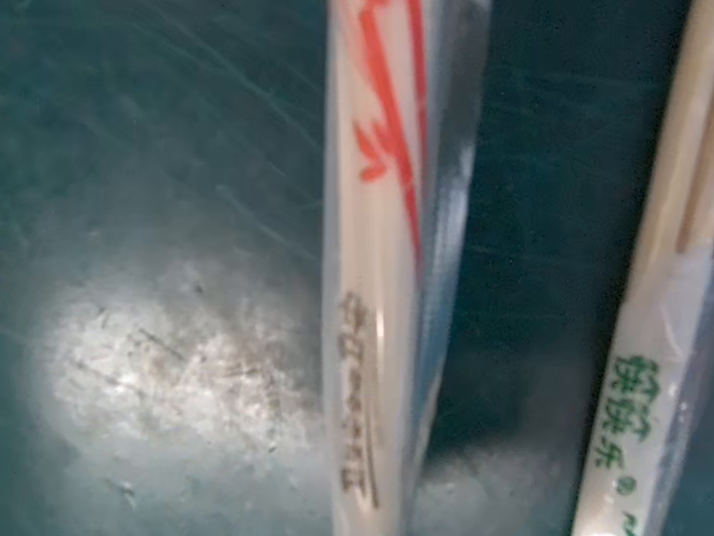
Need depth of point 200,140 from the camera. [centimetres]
9.6 cm
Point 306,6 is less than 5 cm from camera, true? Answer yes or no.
no
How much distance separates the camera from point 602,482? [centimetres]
10.8 cm
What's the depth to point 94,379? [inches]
4.3 in
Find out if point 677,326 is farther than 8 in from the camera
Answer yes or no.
no
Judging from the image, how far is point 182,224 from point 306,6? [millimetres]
35 mm
